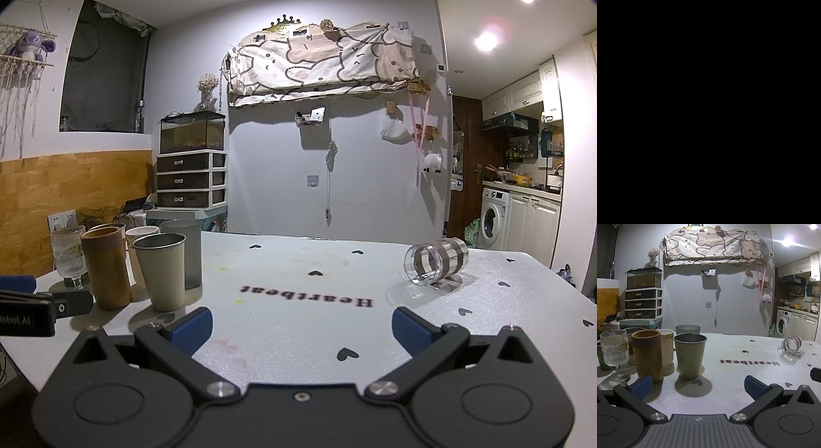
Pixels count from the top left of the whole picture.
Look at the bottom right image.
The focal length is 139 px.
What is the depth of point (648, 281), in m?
1.07
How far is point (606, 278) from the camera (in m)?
1.05
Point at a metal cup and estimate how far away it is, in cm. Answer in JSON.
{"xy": [690, 357], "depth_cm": 31.3}
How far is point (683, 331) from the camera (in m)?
0.37
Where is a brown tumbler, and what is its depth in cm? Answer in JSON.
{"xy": [648, 356], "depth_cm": 28.4}
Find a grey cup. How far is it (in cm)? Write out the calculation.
Pixel: (688, 329)
Endpoints: (675, 329), (700, 328)
Apparent size = √((700 - 675)² + (329 - 328)²) = 25 px
True size ≈ 7.0 cm
Depth = focal length · true size / apparent size = 139 · 7.0 / 25 = 38.9 cm
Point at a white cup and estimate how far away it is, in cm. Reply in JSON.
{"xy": [666, 347], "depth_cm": 37.5}
